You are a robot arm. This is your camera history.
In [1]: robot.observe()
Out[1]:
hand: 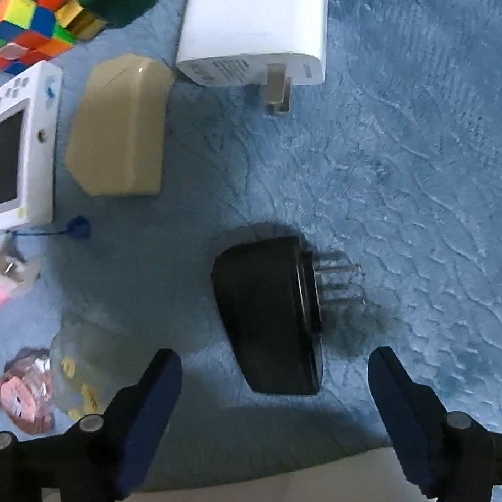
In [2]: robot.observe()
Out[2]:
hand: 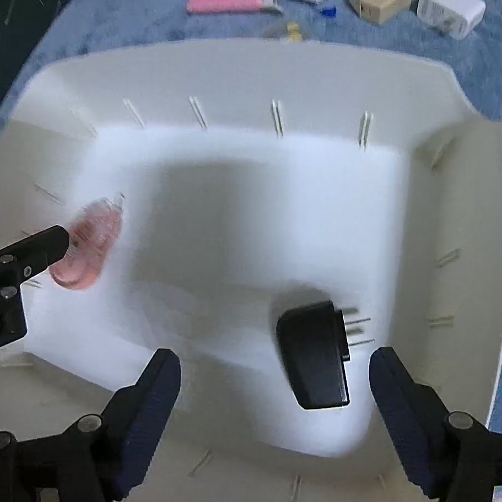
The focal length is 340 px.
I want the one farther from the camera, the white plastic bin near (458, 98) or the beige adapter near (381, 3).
The beige adapter.
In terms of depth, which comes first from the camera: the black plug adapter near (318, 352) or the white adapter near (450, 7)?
The black plug adapter.
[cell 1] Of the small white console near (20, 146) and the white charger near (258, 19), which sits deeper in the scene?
The small white console.
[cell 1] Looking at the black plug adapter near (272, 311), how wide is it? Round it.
0.04 meters.
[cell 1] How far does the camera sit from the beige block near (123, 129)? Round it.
0.12 meters.
